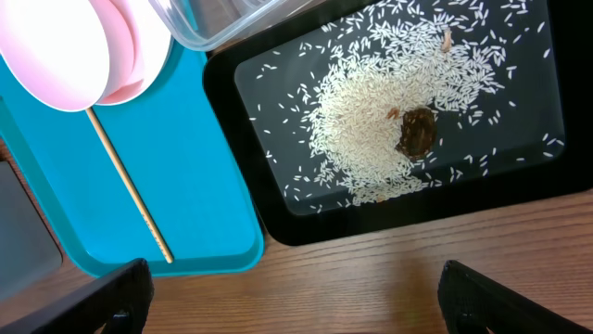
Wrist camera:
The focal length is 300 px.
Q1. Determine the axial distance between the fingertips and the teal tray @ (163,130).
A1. Approximately 238 millimeters.

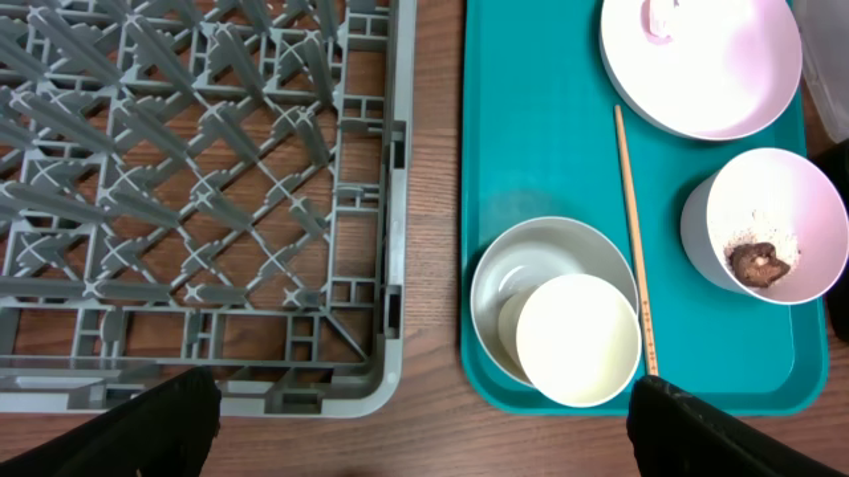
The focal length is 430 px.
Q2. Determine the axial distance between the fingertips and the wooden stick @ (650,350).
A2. Approximately 198 millimeters.

